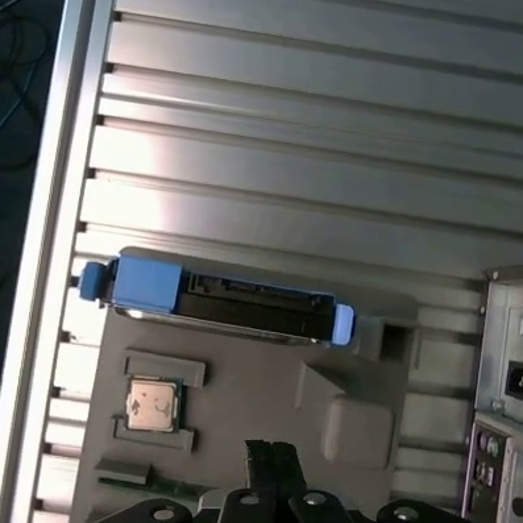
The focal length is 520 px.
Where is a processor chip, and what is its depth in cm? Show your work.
Pixel: (153, 398)
Edges: (127, 403), (178, 407)
Span in pixels = sqrt((178 - 127)^2 + (407 - 403)^2) = 51 px
True span: about 3.4 cm
Distance = focal length * true span / span in pixels = 520 * 3.4 / 51 = 34.7 cm
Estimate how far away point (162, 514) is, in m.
0.105
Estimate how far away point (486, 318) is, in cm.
37.1
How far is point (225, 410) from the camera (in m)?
0.365
